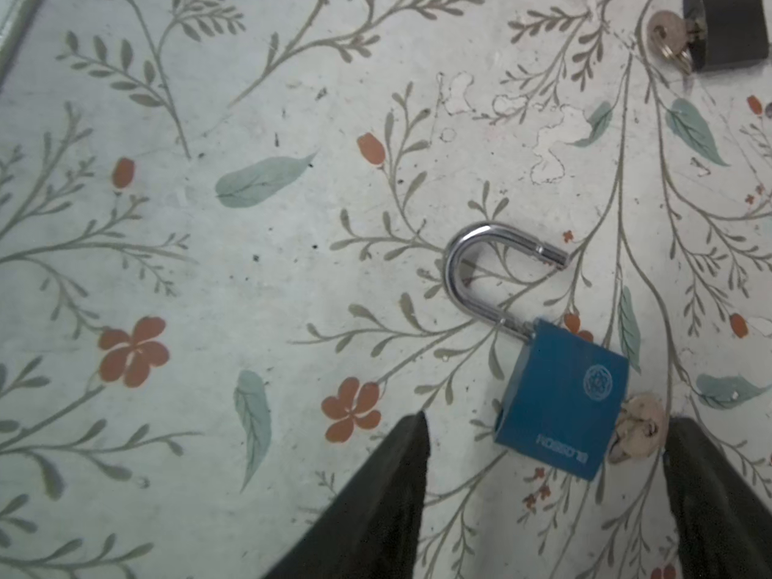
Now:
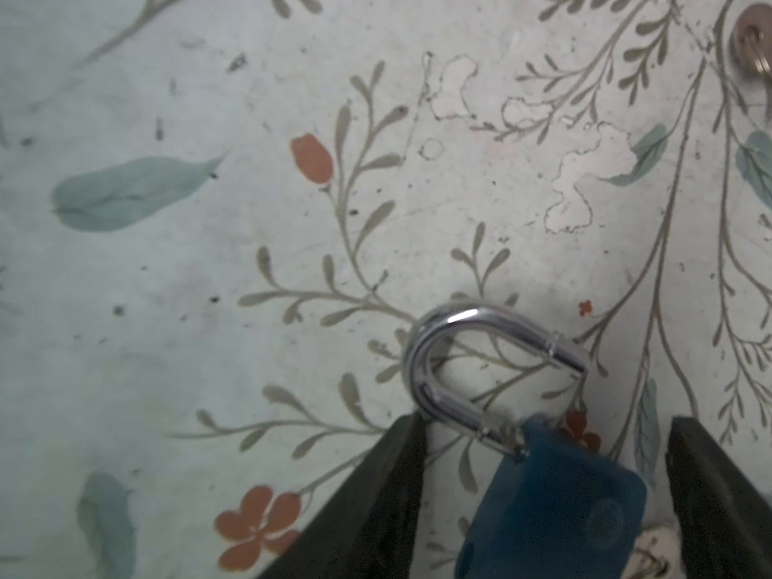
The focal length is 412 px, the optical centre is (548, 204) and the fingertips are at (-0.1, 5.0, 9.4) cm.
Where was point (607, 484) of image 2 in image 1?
[596, 354]
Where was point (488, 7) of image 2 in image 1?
[476, 39]
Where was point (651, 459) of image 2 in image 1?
[635, 350]
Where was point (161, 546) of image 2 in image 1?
[288, 423]
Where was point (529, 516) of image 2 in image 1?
[539, 378]
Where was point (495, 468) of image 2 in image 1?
[516, 358]
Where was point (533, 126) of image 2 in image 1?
[515, 112]
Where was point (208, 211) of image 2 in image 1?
[308, 188]
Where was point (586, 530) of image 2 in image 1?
[583, 387]
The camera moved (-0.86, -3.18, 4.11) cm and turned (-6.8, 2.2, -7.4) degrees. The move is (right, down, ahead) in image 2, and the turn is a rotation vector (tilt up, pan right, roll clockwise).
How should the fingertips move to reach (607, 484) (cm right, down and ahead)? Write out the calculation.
In image 1: (596, 354)
Lens distortion: small
Corrected for the turn = (596, 354) rotated by (6.8, -2.2, 7.4) degrees = (563, 304)
Shift in y = 304 - 484 = -180 px
Pixels from centre = 304 - 204 = 100 px
Depth = (focal length × move down - pixels from centre × move ahead) / shift = (412 × (-3.18) - 100 × 4.11) / (-180) = (-1310.16 - 411) / (-180) = -1721.16 / (-180) = 9.6 cm
Right of the camera ≈ 1.4 cm
Down from the camera ≈ 6.1 cm
Offset = (right, down, depth) - fingertips = (1.4, 6.1, 9.6) - (-0.1, 5.0, 9.4) = (1.5, 1.1, 0.2) cm
Would closing now pinch that exact spot? yes
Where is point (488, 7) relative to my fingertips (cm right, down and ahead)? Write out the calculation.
In image 1: (476, 39)
Lens distortion: small, but non-square pixels can throw off triangulation
Depth by eye ≈ 9.8 cm
Right of the camera ≈ -1.4 cm
Down from the camera ≈ -4.4 cm
Offset = (right, down, depth) - fingertips = (-1.4, -4.4, 9.8) - (-0.1, 5.0, 9.4) = (-1.3, -9.4, 0.4) cm
Would closing now pinch that exact spot? no
